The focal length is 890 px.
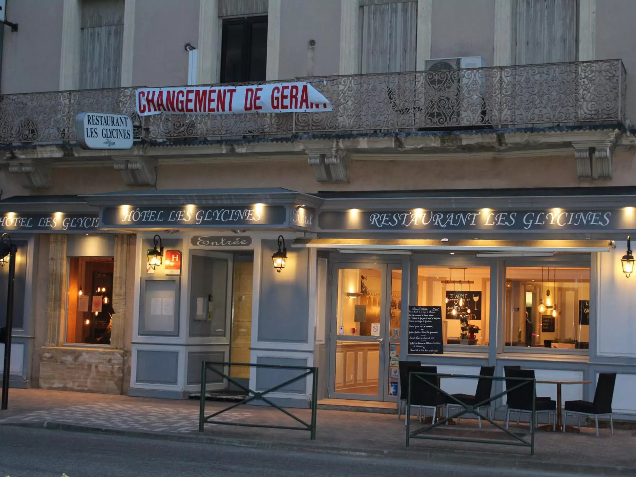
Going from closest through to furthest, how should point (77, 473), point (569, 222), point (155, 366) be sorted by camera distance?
point (77, 473)
point (569, 222)
point (155, 366)

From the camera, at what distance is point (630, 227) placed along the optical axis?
13351 millimetres

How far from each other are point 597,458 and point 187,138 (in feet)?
28.9

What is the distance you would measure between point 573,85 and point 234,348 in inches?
312

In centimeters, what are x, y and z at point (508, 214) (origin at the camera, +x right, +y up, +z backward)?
(299, 38, -1404)

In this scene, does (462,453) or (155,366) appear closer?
(462,453)

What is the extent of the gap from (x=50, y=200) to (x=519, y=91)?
8.90 metres

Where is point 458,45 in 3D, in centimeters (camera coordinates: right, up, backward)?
(232, 318, -1475)

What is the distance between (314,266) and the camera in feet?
50.0

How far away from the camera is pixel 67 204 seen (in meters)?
16.8

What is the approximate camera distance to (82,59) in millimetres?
17696

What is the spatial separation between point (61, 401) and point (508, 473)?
333 inches

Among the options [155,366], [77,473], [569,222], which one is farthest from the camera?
[155,366]

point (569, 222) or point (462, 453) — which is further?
point (569, 222)

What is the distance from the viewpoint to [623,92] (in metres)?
13.4

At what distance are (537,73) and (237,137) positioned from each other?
5174 mm

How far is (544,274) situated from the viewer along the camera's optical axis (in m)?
14.5

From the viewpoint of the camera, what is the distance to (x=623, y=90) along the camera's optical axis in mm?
13390

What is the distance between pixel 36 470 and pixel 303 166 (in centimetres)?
760

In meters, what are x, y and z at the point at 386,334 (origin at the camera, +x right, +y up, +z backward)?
(1.19, -1.65, -15.42)

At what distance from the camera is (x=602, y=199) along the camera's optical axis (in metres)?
13.3

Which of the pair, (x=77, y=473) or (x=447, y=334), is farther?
(x=447, y=334)

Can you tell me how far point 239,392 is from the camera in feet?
53.3
